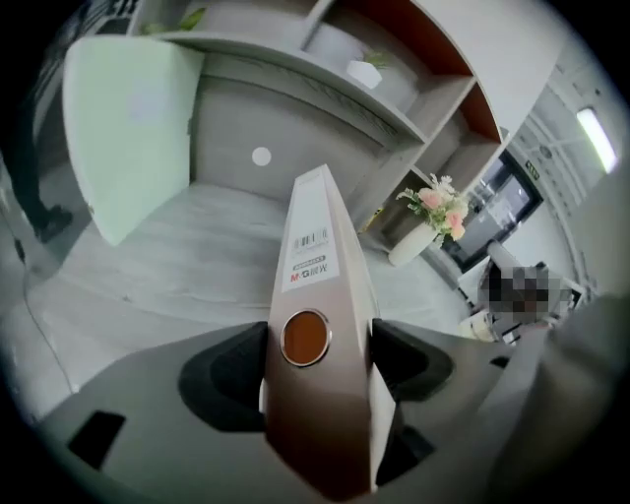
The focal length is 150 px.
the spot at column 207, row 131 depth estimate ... 25 centimetres.
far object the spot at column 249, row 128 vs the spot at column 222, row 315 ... The spot at column 249, row 128.
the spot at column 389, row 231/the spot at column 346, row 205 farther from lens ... The spot at column 389, row 231.
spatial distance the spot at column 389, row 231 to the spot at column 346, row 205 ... 25 centimetres.
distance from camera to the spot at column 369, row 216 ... 38 centimetres.
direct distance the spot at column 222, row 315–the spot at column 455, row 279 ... 383 centimetres.
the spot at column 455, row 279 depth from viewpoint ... 244 centimetres.
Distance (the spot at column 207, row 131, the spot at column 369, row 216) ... 48 centimetres.
